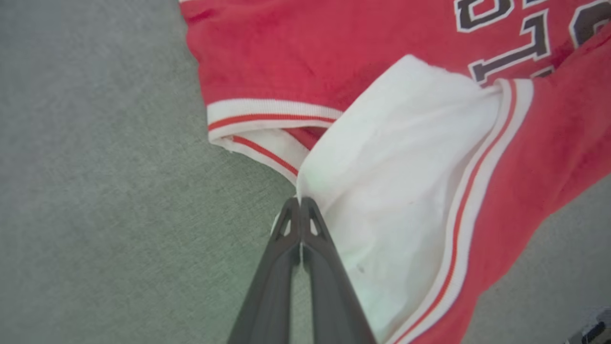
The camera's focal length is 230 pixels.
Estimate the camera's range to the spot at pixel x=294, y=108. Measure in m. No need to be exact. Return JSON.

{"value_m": 0.12}

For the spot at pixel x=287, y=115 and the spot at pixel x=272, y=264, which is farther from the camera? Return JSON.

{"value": "spot at pixel x=287, y=115"}

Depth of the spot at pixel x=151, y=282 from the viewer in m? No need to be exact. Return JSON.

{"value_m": 0.13}

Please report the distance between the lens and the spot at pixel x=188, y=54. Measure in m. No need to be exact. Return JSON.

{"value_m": 0.13}

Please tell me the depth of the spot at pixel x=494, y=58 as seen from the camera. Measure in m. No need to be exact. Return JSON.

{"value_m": 0.13}

